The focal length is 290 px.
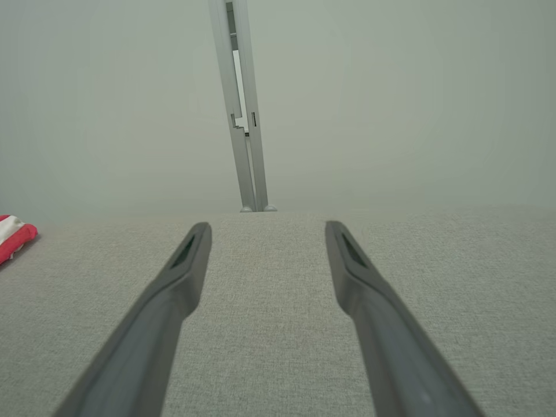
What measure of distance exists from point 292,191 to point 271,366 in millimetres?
587

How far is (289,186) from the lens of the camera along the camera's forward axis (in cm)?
78.5

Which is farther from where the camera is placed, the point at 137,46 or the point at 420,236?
the point at 137,46

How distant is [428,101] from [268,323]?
62.9 cm

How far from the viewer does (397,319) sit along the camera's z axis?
72mm

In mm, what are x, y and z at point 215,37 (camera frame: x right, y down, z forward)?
(-144, -393, 644)

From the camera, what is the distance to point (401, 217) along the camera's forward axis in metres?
0.44

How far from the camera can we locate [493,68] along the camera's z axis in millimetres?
622

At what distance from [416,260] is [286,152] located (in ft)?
1.55

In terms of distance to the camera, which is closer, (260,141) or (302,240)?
(302,240)

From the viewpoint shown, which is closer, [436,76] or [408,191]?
[436,76]

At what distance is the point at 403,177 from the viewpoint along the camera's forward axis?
743 millimetres

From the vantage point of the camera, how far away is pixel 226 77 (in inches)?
26.78

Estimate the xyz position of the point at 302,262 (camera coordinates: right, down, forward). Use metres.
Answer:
(0.029, 0.065, 0.349)

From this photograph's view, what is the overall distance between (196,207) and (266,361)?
0.66 m

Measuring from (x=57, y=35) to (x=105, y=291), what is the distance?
72.2 centimetres

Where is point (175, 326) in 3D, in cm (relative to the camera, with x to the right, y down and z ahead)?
(-2.7, 3.2, 7.4)

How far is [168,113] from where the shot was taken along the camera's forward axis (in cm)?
72.7

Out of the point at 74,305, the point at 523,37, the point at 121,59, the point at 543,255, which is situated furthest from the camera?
the point at 121,59

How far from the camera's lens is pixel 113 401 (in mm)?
51

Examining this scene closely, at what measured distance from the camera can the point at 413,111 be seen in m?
0.67

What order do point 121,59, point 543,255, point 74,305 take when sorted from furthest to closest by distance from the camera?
point 121,59 > point 543,255 > point 74,305

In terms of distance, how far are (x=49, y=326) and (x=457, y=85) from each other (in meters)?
0.83
